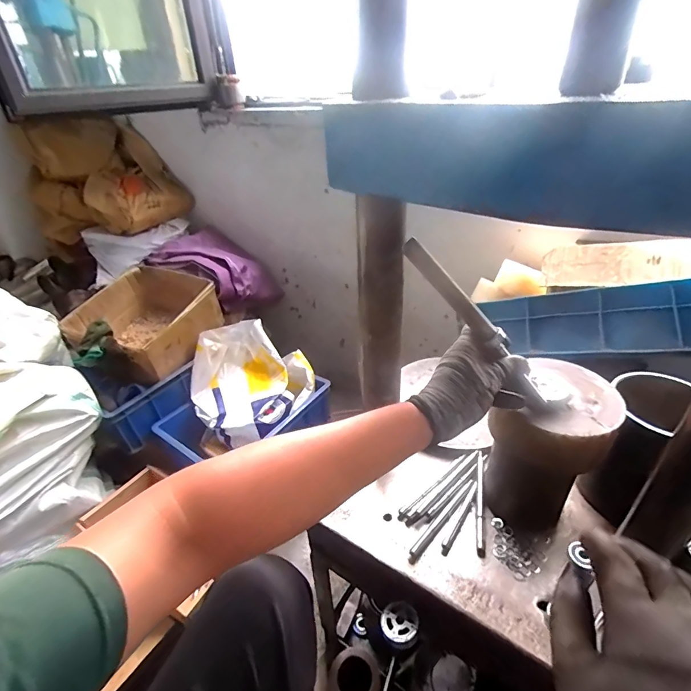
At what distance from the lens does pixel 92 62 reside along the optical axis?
2.045 m

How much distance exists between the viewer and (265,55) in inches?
59.23

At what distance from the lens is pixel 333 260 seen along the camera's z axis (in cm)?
138.4

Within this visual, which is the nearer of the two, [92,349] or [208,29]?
[92,349]

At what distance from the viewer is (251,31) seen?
142.7cm

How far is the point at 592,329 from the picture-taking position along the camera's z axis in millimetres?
707

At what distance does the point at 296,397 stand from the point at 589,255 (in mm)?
754

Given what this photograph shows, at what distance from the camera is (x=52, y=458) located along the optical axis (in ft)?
2.739

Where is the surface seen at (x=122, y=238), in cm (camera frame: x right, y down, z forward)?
(-78.7, -38.0, 142.0)

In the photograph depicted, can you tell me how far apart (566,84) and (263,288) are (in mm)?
1251

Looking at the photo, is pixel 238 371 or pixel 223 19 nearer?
pixel 238 371

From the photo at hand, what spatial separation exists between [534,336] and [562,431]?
0.346 meters

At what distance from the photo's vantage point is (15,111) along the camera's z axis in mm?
1039

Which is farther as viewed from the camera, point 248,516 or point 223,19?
point 223,19

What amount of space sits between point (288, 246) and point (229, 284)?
10.71 inches

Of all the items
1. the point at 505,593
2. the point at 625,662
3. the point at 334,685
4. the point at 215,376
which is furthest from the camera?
the point at 215,376

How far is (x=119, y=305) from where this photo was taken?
116.1cm

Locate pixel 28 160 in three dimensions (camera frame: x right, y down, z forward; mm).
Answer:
(-1285, -751, 1630)

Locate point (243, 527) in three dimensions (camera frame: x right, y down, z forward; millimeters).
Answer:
(-86, 154, 340)

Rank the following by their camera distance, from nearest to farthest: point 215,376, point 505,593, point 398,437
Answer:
point 398,437, point 505,593, point 215,376

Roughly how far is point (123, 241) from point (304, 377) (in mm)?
873

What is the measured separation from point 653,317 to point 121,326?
1.281 meters

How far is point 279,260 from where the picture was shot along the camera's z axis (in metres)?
1.450
